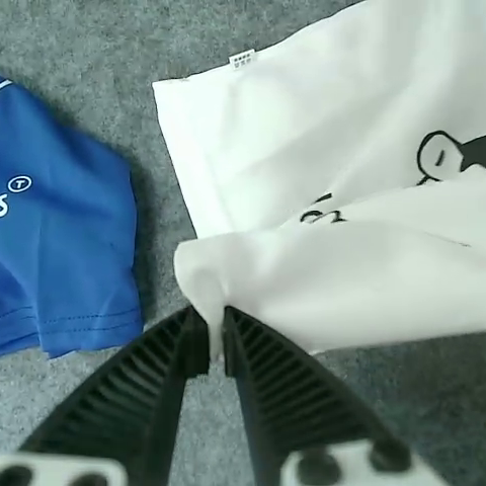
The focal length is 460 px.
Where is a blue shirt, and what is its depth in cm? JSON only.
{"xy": [8, 253], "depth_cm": 23.5}
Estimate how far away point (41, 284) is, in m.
0.23
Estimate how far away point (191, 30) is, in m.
0.26
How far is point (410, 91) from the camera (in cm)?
23.7
